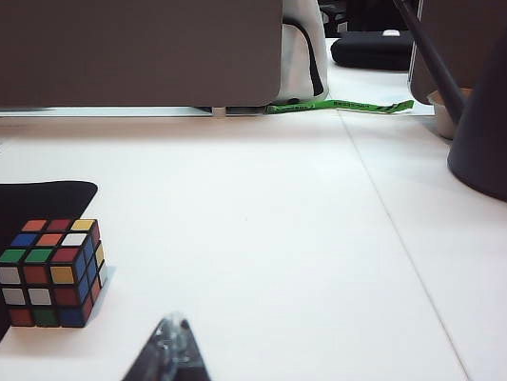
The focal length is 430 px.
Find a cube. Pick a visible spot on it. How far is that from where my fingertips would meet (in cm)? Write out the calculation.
Where the fingertips would meet: at (174, 319), depth ≈ 9.6 cm
Cube: at (51, 270), depth ≈ 30.2 cm
Ahead = object depth − fingertip depth = 30.2 − 9.6 = 20.6 cm
Right of the fingertips ≈ -10.4 cm
Down from the fingertips ≈ 4.6 cm
Distance = √(ahead² + right² + down²) = √(20.6² + (-10.4)² + 4.6²) = 23.5 cm
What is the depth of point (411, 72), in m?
0.690
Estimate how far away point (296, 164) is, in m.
0.560
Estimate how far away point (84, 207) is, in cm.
47.7
